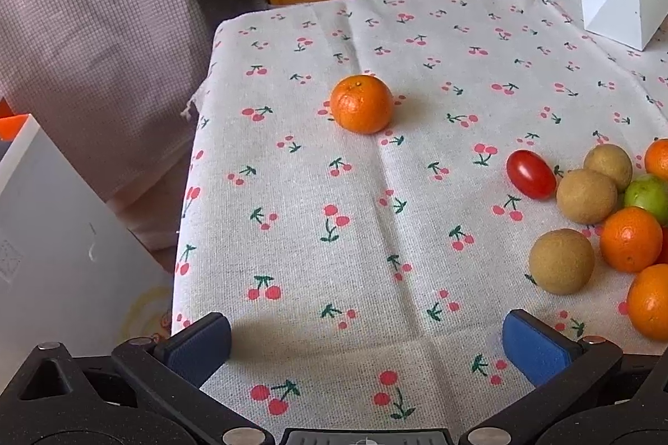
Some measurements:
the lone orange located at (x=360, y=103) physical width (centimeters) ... 3.3
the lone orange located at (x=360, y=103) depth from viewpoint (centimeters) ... 20.0
